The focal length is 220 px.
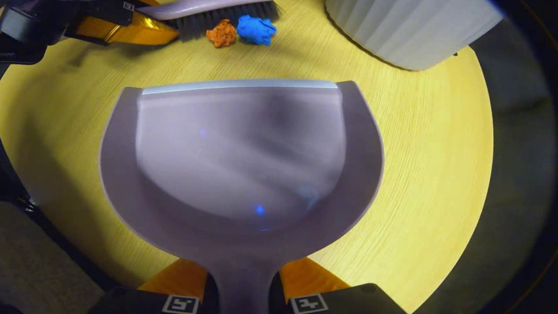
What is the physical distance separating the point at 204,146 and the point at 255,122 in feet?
0.160

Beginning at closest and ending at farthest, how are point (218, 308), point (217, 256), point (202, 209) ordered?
point (218, 308), point (217, 256), point (202, 209)

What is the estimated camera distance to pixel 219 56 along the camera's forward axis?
0.197 meters

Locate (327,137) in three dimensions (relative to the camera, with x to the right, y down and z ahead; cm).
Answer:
(4.3, -1.9, 17.9)

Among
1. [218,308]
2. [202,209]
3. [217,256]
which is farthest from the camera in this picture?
[202,209]

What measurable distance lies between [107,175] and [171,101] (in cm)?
9.1

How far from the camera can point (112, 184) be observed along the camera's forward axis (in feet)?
0.368

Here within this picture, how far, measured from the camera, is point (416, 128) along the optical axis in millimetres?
210

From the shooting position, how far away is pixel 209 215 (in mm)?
154

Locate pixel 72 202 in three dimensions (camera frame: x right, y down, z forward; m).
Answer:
(-0.239, 0.065, 0.151)

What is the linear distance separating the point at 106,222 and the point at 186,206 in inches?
4.39

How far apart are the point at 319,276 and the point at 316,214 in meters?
0.067

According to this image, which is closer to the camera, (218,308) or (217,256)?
(218,308)

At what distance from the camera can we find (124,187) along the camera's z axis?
123 millimetres

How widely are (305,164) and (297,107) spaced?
55 millimetres

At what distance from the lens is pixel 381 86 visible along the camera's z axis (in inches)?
8.36

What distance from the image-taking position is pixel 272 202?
16.5cm

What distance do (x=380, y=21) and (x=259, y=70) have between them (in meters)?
0.150

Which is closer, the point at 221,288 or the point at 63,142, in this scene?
the point at 221,288

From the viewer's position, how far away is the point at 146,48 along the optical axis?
0.189 meters

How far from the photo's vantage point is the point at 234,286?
92 mm

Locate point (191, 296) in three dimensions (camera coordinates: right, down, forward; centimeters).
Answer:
(-3.7, 7.7, 7.3)

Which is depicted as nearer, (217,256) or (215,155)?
(217,256)
